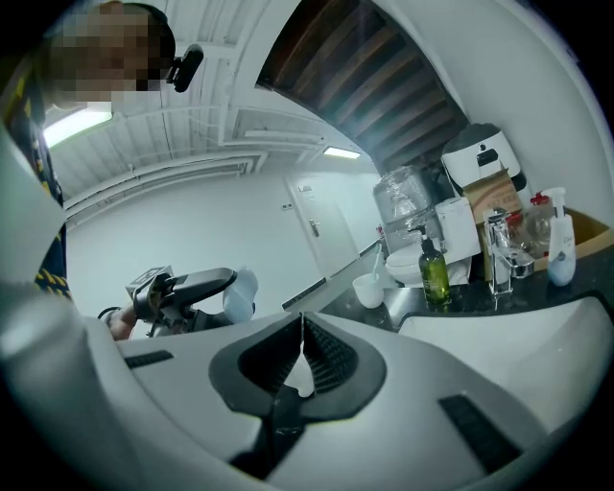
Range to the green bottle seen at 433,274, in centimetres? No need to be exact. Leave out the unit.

25

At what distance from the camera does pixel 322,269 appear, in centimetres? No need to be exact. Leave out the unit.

254

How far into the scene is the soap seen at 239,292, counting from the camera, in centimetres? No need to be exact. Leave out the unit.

16

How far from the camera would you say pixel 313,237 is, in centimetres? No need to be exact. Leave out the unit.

259

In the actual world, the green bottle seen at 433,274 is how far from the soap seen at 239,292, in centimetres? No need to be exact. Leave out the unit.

36

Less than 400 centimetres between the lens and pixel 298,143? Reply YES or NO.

YES

